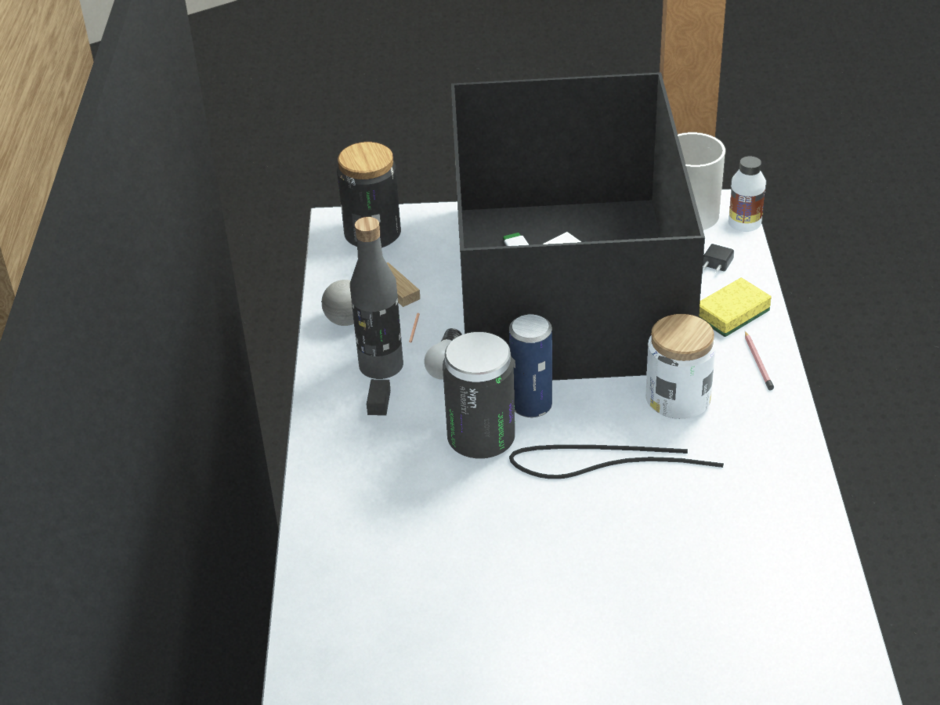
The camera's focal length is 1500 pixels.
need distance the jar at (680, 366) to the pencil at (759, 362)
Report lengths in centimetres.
18
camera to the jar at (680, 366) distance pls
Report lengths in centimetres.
185
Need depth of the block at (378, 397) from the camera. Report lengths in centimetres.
194
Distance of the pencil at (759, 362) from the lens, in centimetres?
198
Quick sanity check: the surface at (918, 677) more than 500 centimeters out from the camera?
no
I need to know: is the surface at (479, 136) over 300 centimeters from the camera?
no
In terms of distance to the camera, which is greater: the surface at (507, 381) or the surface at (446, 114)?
surface at (446, 114)
